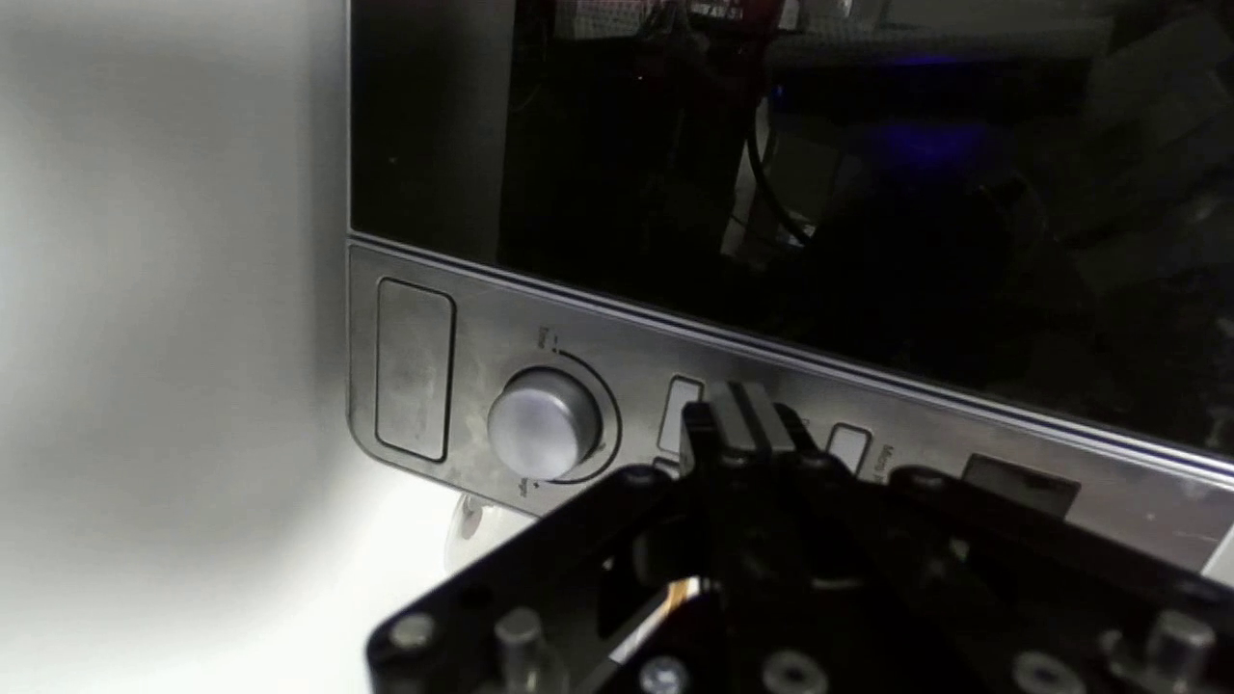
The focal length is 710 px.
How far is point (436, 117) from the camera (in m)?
0.191
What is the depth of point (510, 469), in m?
0.225
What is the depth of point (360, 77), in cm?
19.4
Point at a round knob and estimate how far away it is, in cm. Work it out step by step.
Position in the image: (543, 424)
Edges: (504, 464), (583, 385)
Size in the image = √((583 - 504)² + (464 - 385)²) = 112 px
Real size ≈ 3.4 cm
Depth = focal length · real size / size in the image = 710 · 3.4 / 112 = 21.6 cm
